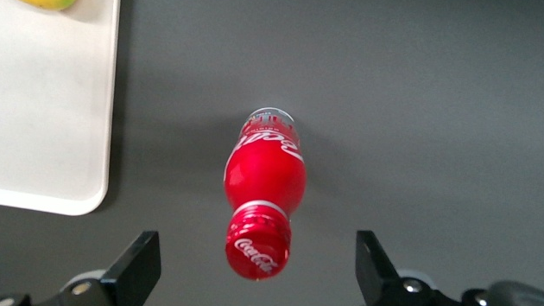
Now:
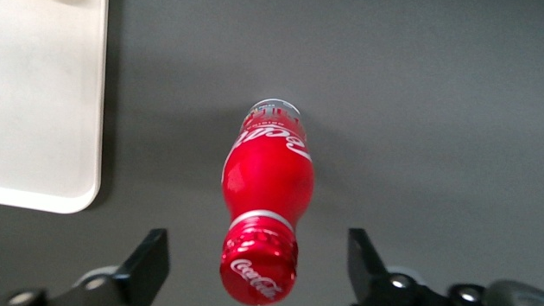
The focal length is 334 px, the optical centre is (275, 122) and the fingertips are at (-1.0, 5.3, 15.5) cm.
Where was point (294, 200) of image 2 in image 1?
[288, 194]
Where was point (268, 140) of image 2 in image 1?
[265, 143]
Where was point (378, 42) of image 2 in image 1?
[365, 56]
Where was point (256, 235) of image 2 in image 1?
[256, 219]
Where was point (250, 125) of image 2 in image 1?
[249, 131]
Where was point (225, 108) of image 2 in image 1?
[225, 116]
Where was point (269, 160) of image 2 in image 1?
[266, 159]
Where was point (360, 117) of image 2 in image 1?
[349, 125]
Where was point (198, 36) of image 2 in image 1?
[200, 50]
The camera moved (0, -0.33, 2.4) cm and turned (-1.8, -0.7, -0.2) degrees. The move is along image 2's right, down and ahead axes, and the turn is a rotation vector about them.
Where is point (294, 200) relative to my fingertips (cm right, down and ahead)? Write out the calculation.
Match in image 1: (288, 194)
Lens distortion: small
With the camera's turn undone = (288, 194) rotated by (1.8, 0.7, 0.2) degrees = (292, 183)
Disparity in y = 183 - 200 = -17 px
Pixels from centre = 183 - 122 = 61 px
Depth = (focal length * move down - pixels from centre * move ahead) / disparity = (334 * (-0.33) - 61 * 2.4) / (-17) = (-110.22 - 146.4) / (-17) = -256.62 / (-17) = 15.1 cm
Right of the camera = (x - centre x) * depth / focal length = (294 - 275) * 15.1 / 334 = 0.9 cm
Down from the camera = (y - centre y) * depth / focal length = (200 - 122) * 15.1 / 334 = 3.5 cm
Offset = (right, down, depth) - fingertips = (0.9, 3.5, 15.1) - (-1.0, 5.3, 15.5) = (1.9, -1.8, -0.4) cm
Is that point where the fingertips would close? maybe
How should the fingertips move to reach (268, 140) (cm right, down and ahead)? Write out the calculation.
Match in image 1: (265, 143)
Lens distortion: small
With the camera's turn undone = (265, 143) rotated by (1.8, 0.7, 0.2) degrees = (269, 132)
Disparity in y = 132 - 140 = -8 px, too small to triangulate
Estimated depth: about 18.1 cm
Right of the camera = (x - centre x) * depth / focal length = (268 - 275) * 18.1 / 334 = -0.4 cm
Down from the camera = (y - centre y) * depth / focal length = (140 - 122) * 18.1 / 334 = 1.0 cm
Offset = (right, down, depth) - fingertips = (-0.4, 1.0, 18.1) - (-1.0, 5.3, 15.5) = (0.6, -4.3, 2.6) cm
Is that point where the fingertips would close? no
